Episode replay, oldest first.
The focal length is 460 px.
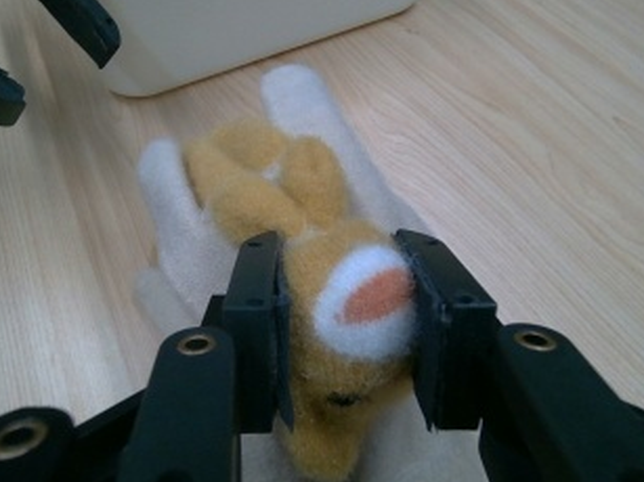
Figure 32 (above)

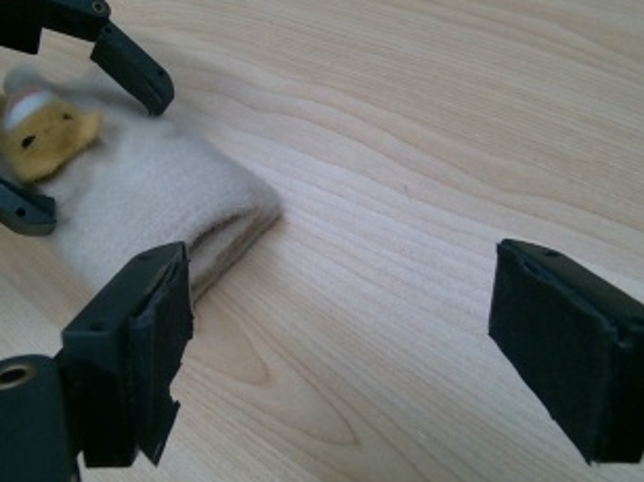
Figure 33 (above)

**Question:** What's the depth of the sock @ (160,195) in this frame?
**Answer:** 6.8 inches, roughly.

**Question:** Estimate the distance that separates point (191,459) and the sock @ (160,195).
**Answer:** Around 3.9 inches.

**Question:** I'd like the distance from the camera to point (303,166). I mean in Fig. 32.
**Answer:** About 3.7 inches.

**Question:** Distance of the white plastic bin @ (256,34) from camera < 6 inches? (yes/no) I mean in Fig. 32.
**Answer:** no

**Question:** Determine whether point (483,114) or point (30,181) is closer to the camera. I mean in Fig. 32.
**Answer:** Going with point (30,181).

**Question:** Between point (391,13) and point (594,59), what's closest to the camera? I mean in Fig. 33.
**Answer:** Pretty sure it's point (594,59).

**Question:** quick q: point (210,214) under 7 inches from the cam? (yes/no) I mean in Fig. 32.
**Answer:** yes

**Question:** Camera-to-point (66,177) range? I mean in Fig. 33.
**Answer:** Close to 7.1 inches.

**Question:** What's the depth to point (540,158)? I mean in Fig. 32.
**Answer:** Looks like 11.4 inches.

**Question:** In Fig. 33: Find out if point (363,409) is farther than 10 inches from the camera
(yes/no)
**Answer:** no

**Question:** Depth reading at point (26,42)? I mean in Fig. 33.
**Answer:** Roughly 7.4 inches from the viewpoint.

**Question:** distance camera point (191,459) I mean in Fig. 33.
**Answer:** Looks like 6.4 inches.

